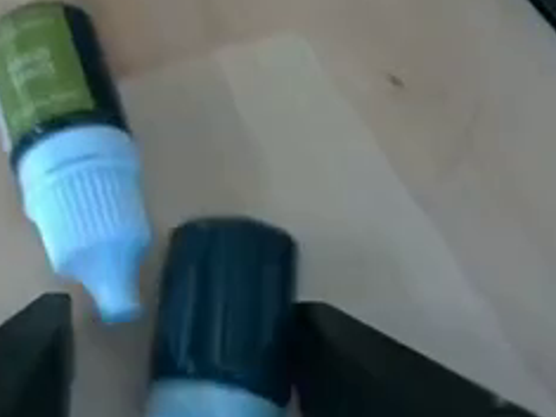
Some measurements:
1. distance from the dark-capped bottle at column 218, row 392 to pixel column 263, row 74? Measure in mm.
about 65 mm
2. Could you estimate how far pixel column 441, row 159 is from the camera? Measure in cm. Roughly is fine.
about 14 cm
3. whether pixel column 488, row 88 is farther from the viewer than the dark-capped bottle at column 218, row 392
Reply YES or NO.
YES
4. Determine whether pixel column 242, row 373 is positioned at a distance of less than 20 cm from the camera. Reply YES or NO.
YES
